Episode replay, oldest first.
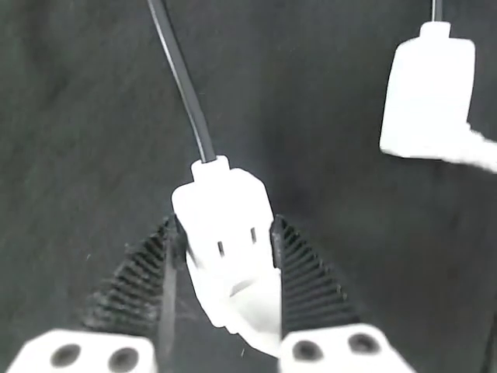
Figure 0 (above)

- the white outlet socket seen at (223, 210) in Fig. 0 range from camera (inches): 5
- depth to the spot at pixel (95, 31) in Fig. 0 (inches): 6
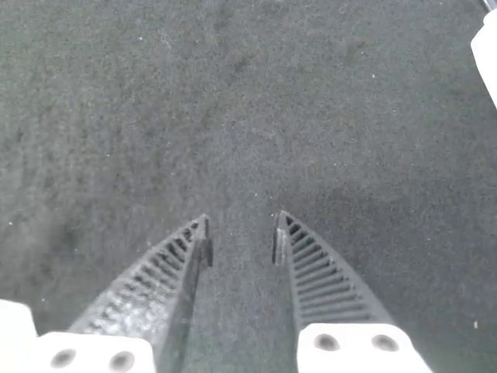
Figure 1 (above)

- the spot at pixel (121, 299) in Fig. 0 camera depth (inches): 3
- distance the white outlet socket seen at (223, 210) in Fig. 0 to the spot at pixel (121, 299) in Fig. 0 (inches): 2
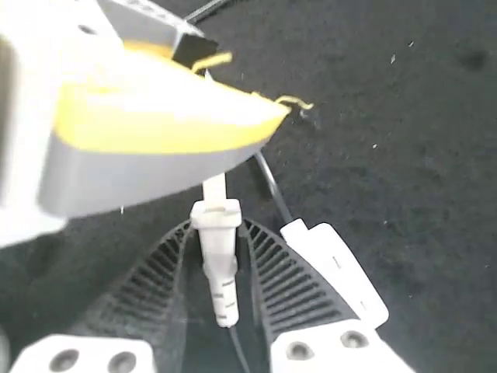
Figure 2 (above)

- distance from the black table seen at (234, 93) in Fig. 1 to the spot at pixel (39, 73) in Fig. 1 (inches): 4
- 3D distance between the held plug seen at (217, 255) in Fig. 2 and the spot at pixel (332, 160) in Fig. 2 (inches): 4
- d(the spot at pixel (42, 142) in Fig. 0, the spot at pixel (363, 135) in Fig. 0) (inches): 6
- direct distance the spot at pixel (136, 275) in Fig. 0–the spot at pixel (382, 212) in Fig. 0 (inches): 5
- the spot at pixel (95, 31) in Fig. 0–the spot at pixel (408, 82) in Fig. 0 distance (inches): 5
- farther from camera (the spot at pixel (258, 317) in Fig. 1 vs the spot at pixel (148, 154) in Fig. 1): spot at pixel (148, 154) in Fig. 1
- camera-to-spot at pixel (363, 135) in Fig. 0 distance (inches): 7
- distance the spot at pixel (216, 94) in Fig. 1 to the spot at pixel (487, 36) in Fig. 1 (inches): 5
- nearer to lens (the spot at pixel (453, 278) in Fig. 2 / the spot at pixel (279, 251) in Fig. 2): spot at pixel (279, 251) in Fig. 2
